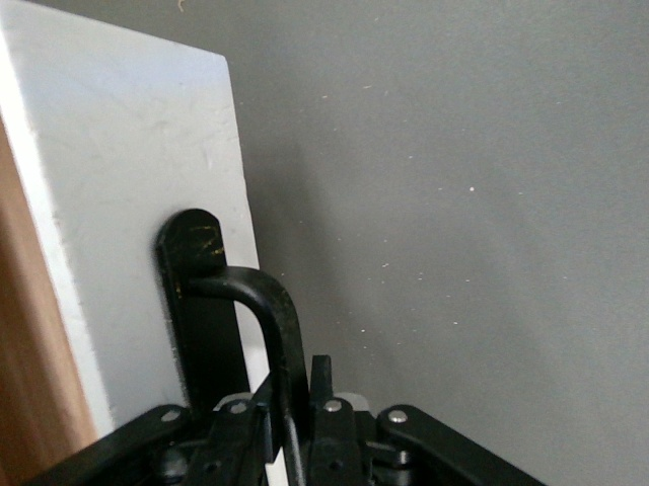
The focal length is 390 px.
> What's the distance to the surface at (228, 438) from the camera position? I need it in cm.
Around 9.9 centimeters.
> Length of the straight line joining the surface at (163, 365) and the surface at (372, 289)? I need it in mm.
Around 193 millimeters.
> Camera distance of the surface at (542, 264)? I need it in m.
Around 0.255 meters.
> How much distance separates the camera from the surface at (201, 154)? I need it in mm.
Around 146 millimeters.
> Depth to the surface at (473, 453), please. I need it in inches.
Around 3.8 inches.
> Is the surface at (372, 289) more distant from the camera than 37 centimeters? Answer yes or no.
No.
